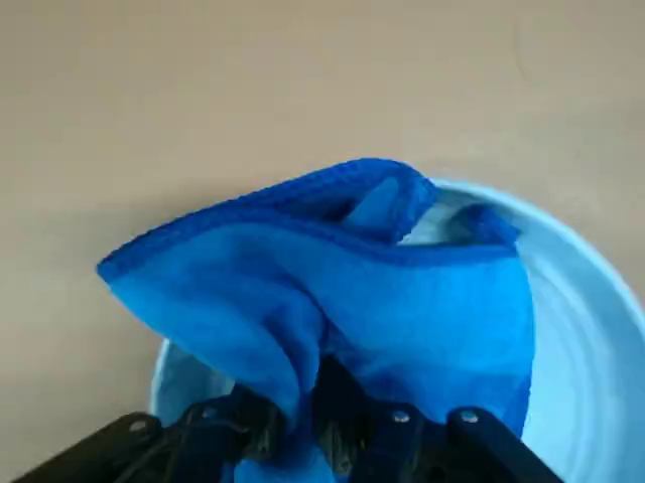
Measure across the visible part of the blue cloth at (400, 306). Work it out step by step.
Actual size ≈ 12.2 cm
Edge pixels: (196, 357), (525, 275)
Apparent size = √((525 − 196)² + (357 − 275)²) = 339 px
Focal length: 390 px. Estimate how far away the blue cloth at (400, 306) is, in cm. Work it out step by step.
Depth = focal length × actual size ÷ apparent size = 390 × 12.2 ÷ 339 = 14.0 cm
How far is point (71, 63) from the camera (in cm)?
16.8
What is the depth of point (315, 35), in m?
0.16
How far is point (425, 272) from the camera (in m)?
0.14
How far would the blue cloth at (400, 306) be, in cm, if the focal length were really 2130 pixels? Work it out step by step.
Depth = focal length × actual size ÷ apparent size = 2130 × 12.2 ÷ 339 = 76.7 cm
